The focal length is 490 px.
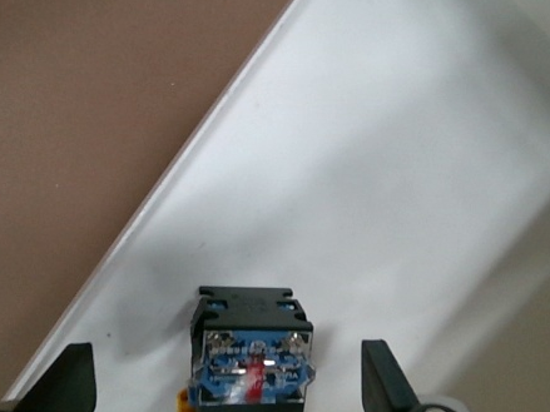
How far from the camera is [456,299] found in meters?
0.20

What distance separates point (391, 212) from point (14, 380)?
0.29 m

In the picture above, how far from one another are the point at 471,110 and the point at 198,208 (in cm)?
10.1

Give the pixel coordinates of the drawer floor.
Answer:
[421,123]

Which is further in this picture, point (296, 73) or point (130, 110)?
point (130, 110)

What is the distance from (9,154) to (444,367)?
25.9 centimetres

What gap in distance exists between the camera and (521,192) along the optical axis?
0.18 meters

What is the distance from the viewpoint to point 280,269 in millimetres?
177

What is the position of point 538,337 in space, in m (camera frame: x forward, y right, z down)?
(0.187, 0.099, 0.049)

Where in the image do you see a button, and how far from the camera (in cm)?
(249,356), 14.9 cm

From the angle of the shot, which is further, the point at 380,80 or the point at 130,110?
the point at 130,110

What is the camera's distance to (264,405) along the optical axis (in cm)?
15.3

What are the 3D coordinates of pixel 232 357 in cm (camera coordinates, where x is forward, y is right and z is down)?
(14.8, -1.3, 4.5)

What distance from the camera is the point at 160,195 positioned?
15.3cm

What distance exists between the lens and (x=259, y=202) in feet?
0.54

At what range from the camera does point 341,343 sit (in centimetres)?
19.4

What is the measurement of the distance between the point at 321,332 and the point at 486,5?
13.1cm

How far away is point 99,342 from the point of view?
168 millimetres

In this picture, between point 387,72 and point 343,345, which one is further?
point 343,345
